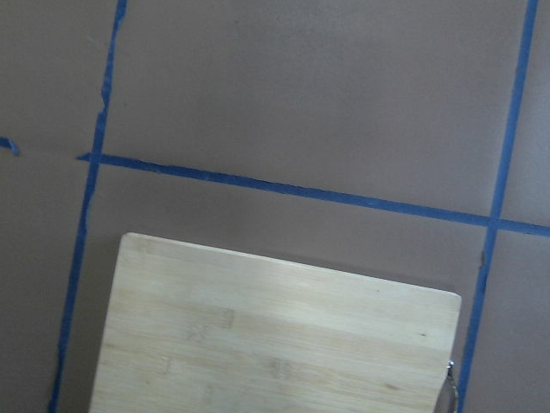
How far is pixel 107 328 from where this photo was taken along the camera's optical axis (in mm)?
389

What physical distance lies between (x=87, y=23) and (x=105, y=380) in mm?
356

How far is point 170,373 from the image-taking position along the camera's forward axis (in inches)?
15.34

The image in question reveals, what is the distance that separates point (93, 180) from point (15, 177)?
7.9 centimetres

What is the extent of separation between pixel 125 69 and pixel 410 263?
0.35 m

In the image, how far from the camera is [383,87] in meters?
0.40

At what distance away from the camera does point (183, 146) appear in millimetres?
403

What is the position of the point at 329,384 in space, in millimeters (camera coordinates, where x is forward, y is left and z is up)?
(390, -53, -174)

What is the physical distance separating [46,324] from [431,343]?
0.39 meters

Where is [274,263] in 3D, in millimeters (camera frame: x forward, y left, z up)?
(391, 0, -56)

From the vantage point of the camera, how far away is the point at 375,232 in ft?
1.32

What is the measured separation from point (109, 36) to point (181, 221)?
200 millimetres

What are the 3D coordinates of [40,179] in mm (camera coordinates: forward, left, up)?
(404, 237, 27)

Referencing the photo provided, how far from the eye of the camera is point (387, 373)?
1.278 feet

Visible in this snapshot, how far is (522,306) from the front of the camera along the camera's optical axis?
401 mm

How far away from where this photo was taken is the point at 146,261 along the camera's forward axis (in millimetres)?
389

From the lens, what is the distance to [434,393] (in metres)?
0.39

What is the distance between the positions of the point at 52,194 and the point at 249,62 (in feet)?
0.79
